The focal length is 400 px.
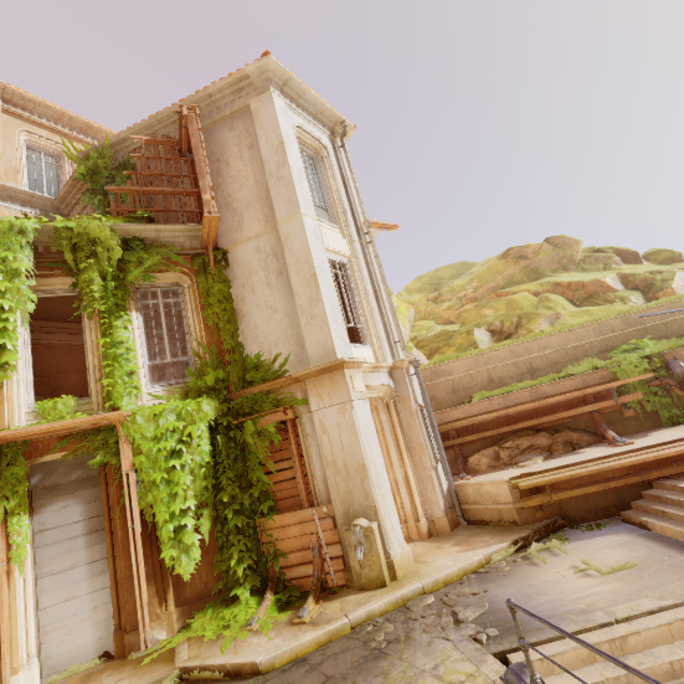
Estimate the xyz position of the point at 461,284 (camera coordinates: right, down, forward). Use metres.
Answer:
(7.90, -3.78, 26.12)

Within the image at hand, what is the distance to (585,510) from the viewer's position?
876 centimetres

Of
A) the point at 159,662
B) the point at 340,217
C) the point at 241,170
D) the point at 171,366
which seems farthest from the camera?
the point at 171,366

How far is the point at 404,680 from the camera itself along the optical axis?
4930mm

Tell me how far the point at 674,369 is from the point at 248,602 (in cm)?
1215

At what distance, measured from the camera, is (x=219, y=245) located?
1075 cm

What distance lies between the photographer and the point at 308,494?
886 centimetres

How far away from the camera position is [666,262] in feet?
77.9

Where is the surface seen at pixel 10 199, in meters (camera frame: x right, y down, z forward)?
(-10.54, -4.55, 12.86)

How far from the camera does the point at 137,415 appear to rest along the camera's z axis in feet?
28.4

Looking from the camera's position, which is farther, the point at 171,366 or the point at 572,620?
the point at 171,366

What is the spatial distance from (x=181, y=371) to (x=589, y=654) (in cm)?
1401

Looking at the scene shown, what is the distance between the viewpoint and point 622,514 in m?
8.05

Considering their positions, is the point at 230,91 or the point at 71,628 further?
the point at 230,91

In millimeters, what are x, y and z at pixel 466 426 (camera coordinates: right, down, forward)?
(3888, 2638, 12348)

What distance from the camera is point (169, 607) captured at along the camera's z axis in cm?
815

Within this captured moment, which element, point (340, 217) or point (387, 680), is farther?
point (340, 217)

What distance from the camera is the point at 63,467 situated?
8.27 m

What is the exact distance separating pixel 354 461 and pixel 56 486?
608 cm

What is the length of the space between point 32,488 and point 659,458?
1311cm

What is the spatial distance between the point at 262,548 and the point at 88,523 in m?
3.55

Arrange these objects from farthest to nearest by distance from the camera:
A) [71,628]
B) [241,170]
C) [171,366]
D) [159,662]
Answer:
[171,366] → [241,170] → [71,628] → [159,662]

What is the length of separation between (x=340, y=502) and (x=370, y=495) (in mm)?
663
